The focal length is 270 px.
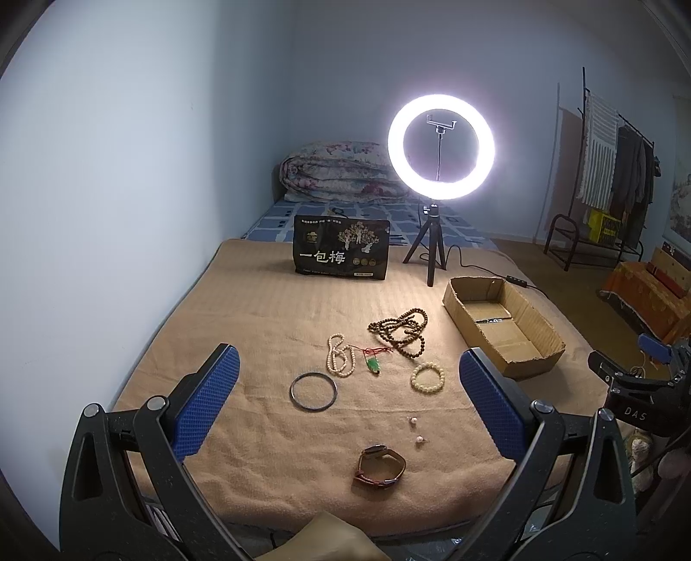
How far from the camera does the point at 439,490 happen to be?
0.742 feet

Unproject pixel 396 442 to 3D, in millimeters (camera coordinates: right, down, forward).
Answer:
(65, 223, 294)

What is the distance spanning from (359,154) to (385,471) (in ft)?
4.34

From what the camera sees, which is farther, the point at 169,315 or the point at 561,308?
the point at 561,308

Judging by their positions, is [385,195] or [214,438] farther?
[385,195]

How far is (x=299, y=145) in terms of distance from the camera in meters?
1.66

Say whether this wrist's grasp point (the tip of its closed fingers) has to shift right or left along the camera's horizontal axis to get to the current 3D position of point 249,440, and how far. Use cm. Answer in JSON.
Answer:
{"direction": "left", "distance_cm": 12.6}

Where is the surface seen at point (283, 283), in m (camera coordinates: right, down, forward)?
(-0.150, 0.024, 0.621)

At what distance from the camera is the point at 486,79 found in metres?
1.37

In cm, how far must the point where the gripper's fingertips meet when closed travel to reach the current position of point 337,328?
37.2

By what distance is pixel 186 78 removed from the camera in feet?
1.35

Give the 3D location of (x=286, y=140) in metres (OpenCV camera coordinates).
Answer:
(-0.379, -0.836, 1.510)

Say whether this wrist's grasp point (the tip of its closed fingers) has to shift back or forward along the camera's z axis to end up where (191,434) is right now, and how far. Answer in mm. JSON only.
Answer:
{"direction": "back", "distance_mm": 66}

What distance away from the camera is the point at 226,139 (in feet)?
2.32

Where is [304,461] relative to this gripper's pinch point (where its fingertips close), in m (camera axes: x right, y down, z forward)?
(-0.052, 0.198, 0.135)

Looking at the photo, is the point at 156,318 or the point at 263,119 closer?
the point at 156,318

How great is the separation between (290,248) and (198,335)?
0.42 m

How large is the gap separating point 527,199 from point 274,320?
2.27m

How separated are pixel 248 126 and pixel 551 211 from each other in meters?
2.46

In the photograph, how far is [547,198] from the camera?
1.81 m

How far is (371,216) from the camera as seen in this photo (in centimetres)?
118.8

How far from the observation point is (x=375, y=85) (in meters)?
1.45

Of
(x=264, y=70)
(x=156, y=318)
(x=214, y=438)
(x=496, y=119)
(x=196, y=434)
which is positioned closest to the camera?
(x=196, y=434)

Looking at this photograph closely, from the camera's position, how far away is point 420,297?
23.86 inches

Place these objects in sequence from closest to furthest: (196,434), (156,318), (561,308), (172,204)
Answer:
(196,434) < (156,318) < (172,204) < (561,308)

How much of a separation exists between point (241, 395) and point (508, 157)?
2.24 meters

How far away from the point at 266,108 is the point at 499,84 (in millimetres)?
1698
